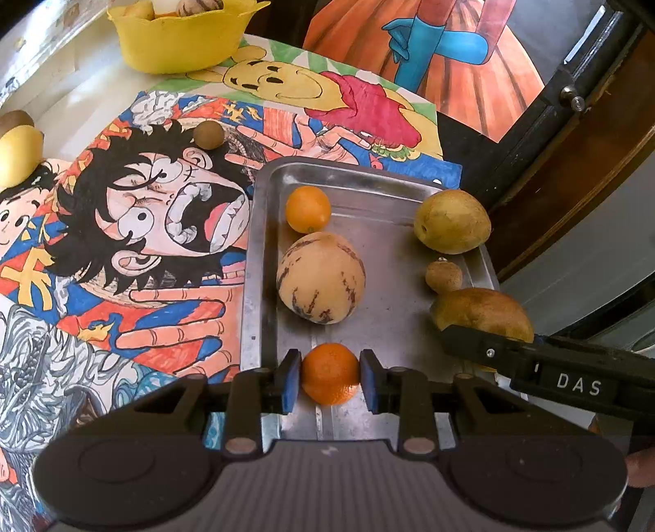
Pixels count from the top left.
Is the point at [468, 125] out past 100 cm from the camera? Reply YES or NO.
NO
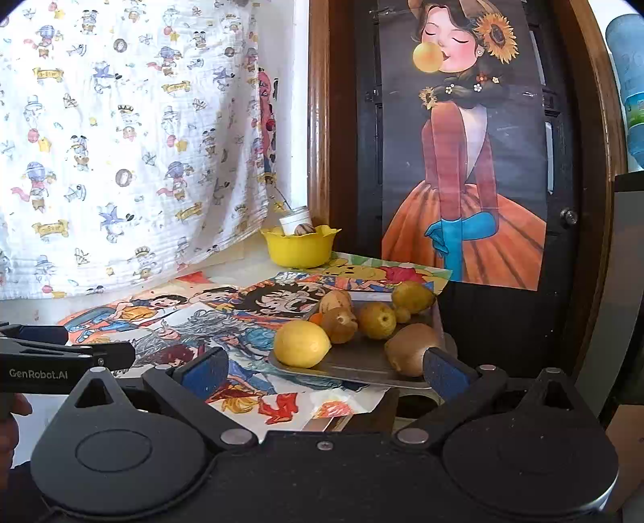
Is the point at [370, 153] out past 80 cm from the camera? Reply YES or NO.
YES
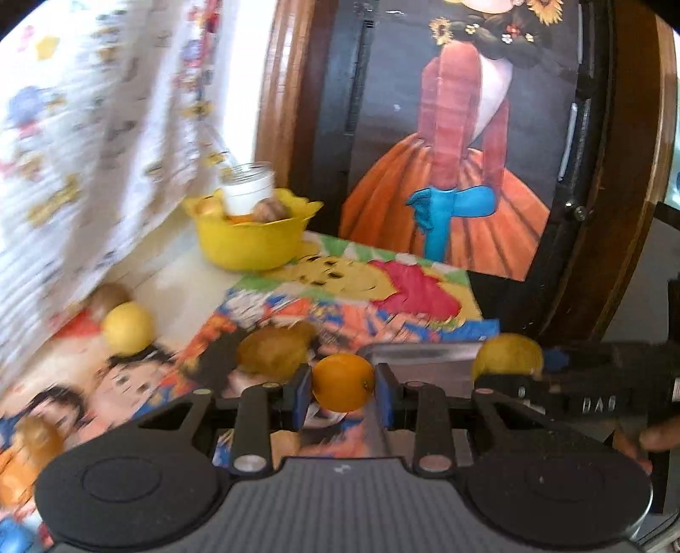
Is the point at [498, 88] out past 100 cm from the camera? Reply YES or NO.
NO
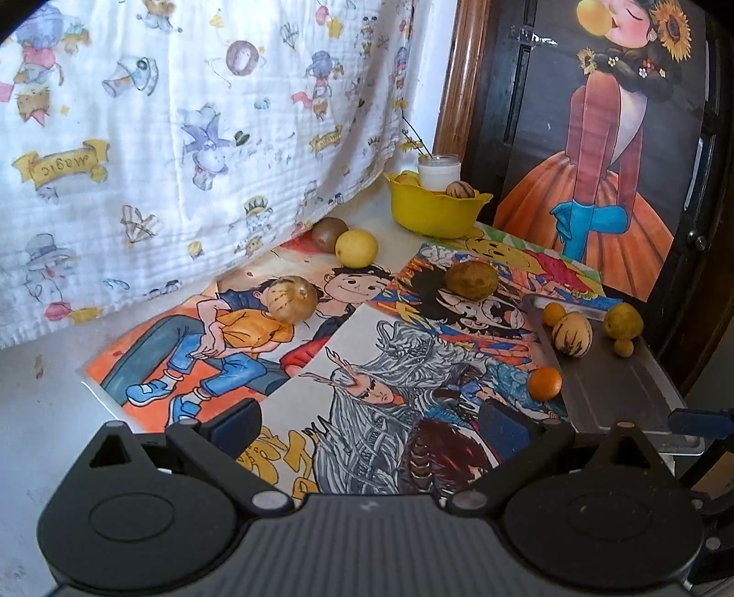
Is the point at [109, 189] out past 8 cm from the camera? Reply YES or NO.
YES
